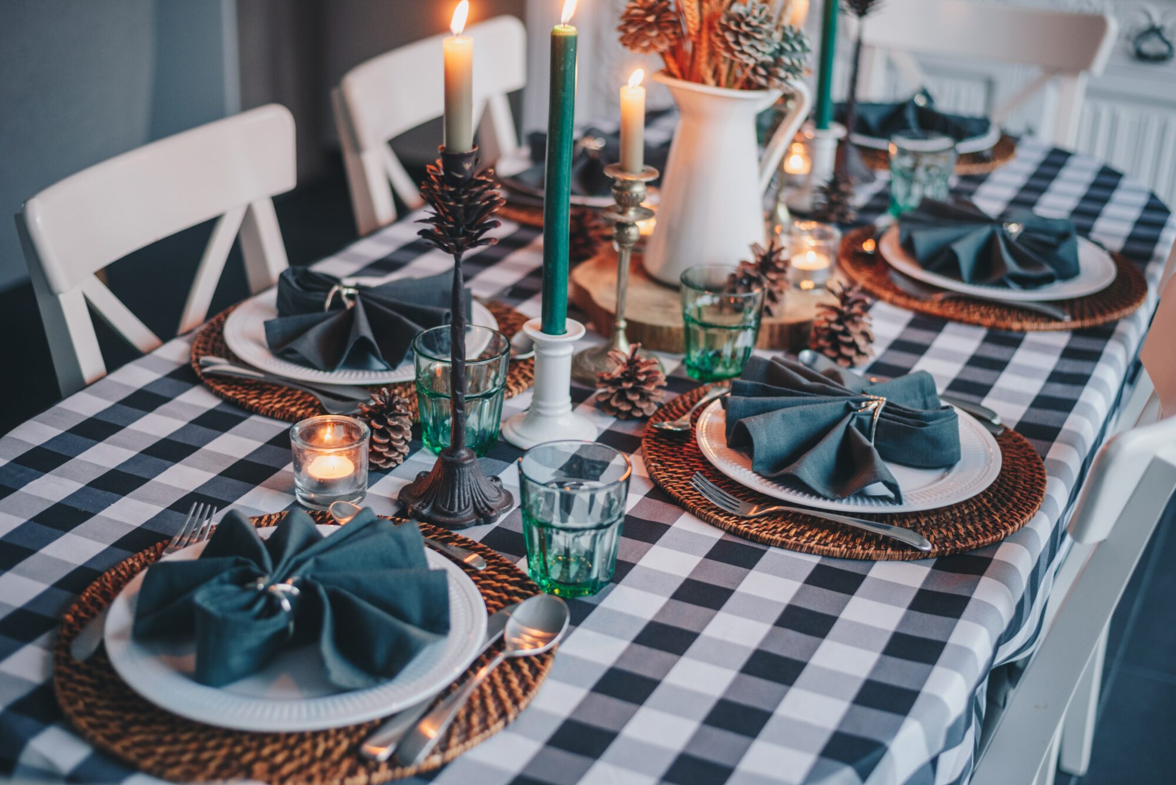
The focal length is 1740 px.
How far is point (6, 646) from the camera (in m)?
1.172
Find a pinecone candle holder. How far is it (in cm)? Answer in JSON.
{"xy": [458, 235], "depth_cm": 126.3}
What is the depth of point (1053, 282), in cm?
176.6
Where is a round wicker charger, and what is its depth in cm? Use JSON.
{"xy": [838, 537], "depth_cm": 131.8}
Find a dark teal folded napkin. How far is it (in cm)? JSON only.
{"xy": [326, 600], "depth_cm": 113.9}
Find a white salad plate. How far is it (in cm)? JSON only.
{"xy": [294, 668], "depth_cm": 113.3}
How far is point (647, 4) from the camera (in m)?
1.620
